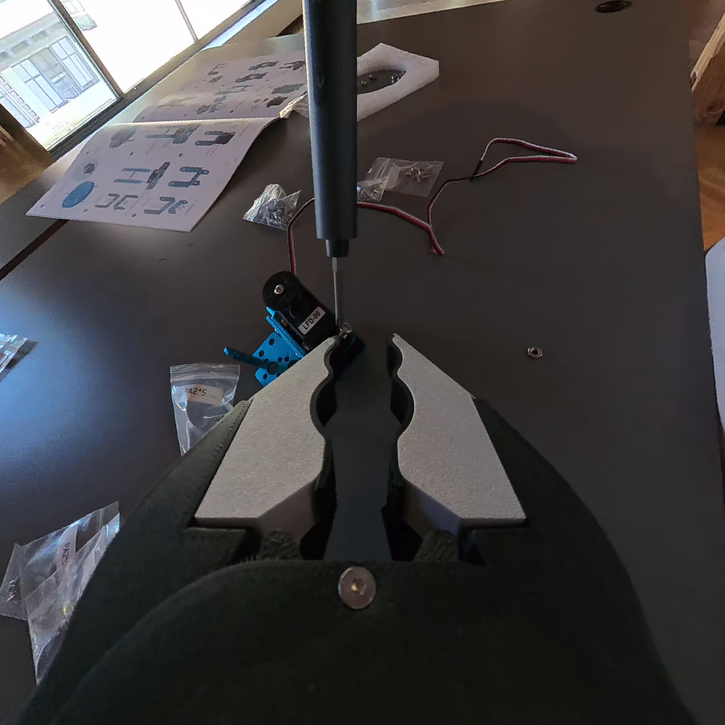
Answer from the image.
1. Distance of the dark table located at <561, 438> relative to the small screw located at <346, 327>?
Around 11.8 cm.
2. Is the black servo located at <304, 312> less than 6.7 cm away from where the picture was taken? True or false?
False.
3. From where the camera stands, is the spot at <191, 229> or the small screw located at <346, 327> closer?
The small screw located at <346, 327>.
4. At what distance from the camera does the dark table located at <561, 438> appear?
Around 14.8 cm.
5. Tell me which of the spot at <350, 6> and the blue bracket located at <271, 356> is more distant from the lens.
The blue bracket located at <271, 356>.
